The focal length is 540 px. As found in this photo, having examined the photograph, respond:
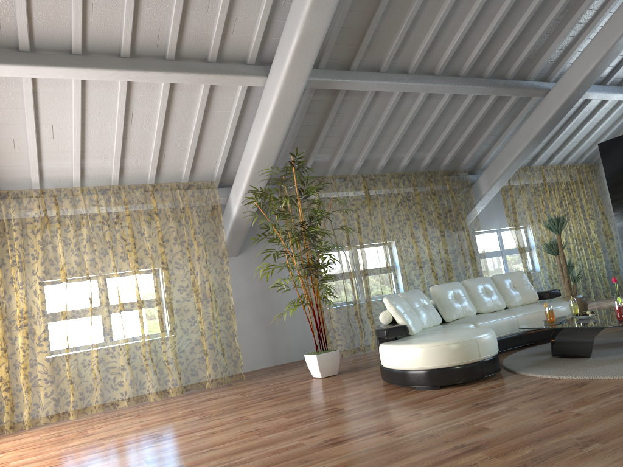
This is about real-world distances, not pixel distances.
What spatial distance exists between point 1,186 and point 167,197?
682 centimetres

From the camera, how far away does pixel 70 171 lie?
20.3 ft

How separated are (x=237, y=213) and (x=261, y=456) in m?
4.16

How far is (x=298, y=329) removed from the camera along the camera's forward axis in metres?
8.08

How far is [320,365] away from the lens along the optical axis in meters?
5.84

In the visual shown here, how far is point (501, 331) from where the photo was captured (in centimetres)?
553

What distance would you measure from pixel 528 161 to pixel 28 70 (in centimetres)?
818

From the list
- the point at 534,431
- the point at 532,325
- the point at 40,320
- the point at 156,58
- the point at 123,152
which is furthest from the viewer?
the point at 40,320

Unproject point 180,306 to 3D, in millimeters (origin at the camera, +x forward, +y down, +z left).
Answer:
(12585, 1696, 3058)

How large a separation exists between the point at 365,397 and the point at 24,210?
11.4 meters

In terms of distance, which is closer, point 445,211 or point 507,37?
point 507,37

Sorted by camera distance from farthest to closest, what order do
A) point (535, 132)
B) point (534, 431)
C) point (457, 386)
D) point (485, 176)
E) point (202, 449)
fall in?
point (485, 176)
point (535, 132)
point (457, 386)
point (202, 449)
point (534, 431)

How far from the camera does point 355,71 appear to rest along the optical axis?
6337 mm

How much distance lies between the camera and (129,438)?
4367 mm

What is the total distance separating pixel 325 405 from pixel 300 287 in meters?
1.83

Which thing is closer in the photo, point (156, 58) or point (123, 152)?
point (156, 58)

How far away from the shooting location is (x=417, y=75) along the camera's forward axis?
675 cm

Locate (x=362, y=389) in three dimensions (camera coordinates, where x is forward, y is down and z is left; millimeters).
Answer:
(4832, 1398, -460)

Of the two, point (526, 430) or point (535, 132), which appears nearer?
point (526, 430)

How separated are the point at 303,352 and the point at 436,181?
23.2 ft

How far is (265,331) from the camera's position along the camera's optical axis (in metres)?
7.85

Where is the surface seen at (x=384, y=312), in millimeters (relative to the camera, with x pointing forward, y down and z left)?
(5130, 749, -691)

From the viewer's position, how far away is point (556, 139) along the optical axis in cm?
936
